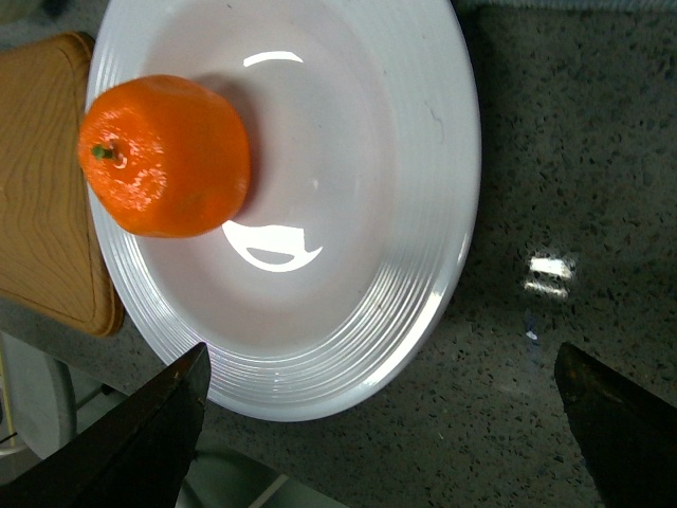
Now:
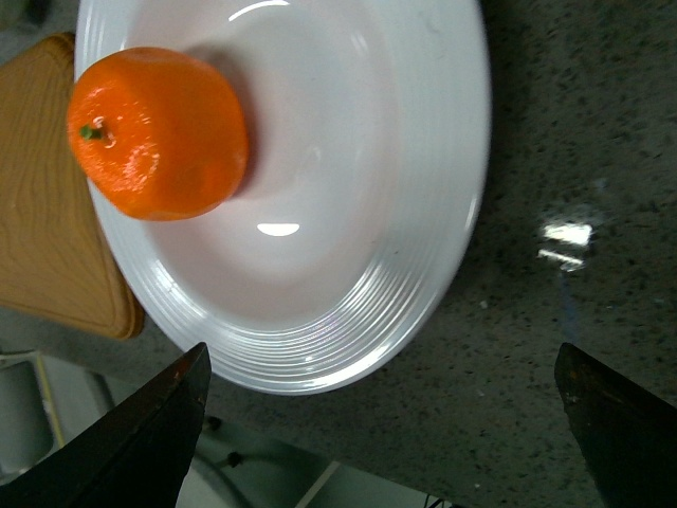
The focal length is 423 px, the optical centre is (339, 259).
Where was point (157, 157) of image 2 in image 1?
[164, 184]
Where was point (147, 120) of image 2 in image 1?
[159, 149]
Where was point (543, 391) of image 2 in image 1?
[497, 442]
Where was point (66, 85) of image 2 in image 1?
[74, 84]
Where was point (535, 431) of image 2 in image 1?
[487, 477]
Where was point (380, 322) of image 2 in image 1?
[356, 365]
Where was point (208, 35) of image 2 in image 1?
[225, 67]
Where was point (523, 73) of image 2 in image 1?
[512, 156]
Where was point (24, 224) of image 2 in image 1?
[11, 209]
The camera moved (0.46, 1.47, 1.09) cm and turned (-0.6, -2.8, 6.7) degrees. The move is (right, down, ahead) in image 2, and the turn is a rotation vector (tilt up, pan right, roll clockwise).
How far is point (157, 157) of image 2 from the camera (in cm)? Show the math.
In image 1: (164, 184)
Lens distortion: small
Without the rotation = (164, 184) rotated by (0.6, 2.8, -6.7) degrees = (180, 200)
Disparity in y = 200 − 157 = 43 px
Pixels from centre = 200 − 259 = -59 px
Depth = (focal length × move down − pixels from centre × move ahead) ÷ disparity = (423 × 1.47 − (-59) × 1.09) ÷ 43 = (621.81 − (-64.31)) ÷ 43 = 686.12 ÷ 43 = 16.0 cm
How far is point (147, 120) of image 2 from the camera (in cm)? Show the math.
In image 1: (159, 149)
Lens distortion: small
Without the rotation = (159, 149) rotated by (0.6, 2.8, -6.7) degrees = (171, 167)
Disparity in y = 167 − 120 = 47 px
Pixels from centre = 167 − 259 = -92 px
Depth = (focal length × move down − pixels from centre × move ahead) ÷ disparity = (423 × 1.47 − (-92) × 1.09) ÷ 47 = (621.81 − (-100.28)) ÷ 47 = 722.09 ÷ 47 = 15.4 cm
